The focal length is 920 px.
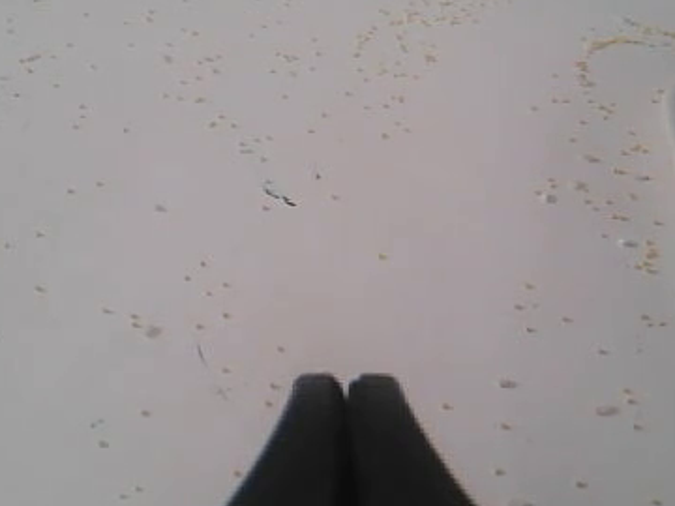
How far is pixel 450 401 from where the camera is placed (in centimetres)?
26.5

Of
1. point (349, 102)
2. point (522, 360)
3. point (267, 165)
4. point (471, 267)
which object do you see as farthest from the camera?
point (349, 102)

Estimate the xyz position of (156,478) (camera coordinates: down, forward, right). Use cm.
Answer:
(6.0, 25.2, -4.8)

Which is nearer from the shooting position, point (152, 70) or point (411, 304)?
point (411, 304)

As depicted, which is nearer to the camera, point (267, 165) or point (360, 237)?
point (360, 237)

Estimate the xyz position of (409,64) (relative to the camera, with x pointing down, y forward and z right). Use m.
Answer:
(-0.077, 0.371, 0.029)

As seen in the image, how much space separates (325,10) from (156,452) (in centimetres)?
22.0

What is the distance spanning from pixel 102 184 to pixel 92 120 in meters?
0.038

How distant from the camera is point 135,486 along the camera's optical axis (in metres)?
0.250

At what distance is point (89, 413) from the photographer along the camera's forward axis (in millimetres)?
266

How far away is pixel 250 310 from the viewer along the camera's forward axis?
0.949 ft

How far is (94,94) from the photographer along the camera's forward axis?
1.198 ft

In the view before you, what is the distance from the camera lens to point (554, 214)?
31.3cm

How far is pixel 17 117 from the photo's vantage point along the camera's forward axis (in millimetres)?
358

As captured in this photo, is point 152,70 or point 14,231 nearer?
point 14,231

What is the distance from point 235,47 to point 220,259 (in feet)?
0.390

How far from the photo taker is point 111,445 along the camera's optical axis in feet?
0.849

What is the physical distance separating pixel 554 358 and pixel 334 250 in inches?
3.08

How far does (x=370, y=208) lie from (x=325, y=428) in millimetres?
220

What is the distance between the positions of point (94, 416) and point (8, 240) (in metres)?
0.081

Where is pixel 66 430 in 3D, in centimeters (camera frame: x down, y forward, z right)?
(4.9, 26.2, -7.6)

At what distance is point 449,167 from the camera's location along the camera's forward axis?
0.330m

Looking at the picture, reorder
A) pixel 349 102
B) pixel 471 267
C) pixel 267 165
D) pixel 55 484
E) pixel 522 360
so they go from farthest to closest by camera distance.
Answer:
1. pixel 349 102
2. pixel 267 165
3. pixel 471 267
4. pixel 522 360
5. pixel 55 484
